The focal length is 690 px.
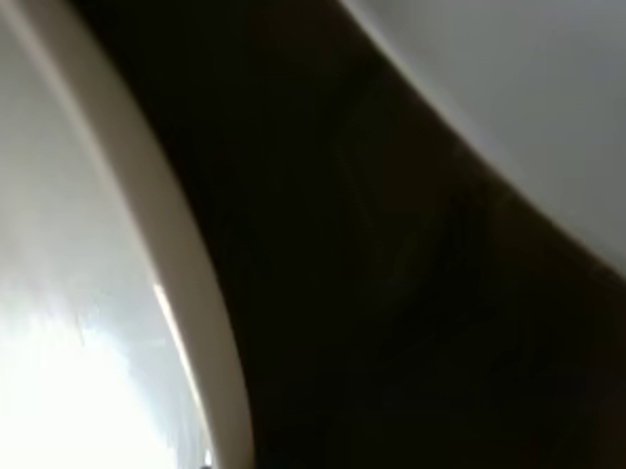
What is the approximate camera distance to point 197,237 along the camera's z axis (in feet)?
0.303

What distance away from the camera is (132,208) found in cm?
9.0

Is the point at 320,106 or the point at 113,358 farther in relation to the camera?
the point at 113,358

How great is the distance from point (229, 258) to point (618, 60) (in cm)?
5.1

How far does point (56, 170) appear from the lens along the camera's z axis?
98 mm

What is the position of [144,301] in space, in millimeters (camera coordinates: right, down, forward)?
(-25, 10, 99)

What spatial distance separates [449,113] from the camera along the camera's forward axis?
0.077 metres

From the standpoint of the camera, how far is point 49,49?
0.090 metres

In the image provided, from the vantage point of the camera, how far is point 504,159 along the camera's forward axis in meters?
0.076

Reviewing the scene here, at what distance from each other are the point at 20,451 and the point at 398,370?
74mm

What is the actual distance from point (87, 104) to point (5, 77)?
0.017 m

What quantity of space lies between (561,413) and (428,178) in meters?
0.031

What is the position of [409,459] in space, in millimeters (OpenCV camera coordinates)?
(12, 30, 92)

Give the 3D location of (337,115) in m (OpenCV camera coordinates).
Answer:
(0.003, -0.014, 0.082)

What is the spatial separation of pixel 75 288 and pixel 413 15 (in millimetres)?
64

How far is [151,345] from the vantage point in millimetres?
100

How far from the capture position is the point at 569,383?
81mm

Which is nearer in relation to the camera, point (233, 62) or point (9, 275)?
point (233, 62)

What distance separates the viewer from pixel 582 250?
7.6cm

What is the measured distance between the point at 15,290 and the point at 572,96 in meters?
0.086
